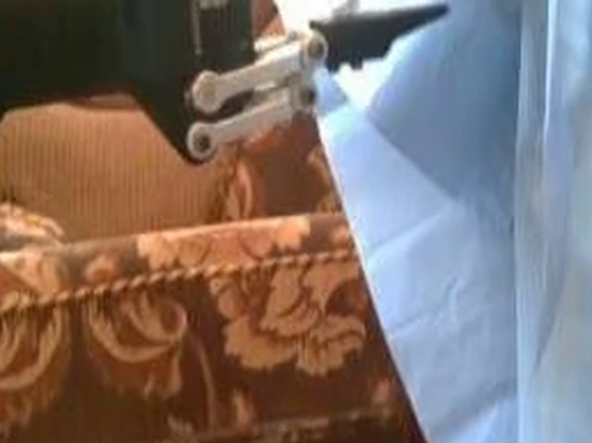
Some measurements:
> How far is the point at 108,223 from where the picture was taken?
I'd estimate 176.8 cm.
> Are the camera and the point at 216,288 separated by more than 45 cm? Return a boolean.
true
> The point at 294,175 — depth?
Roughly 158.3 cm.
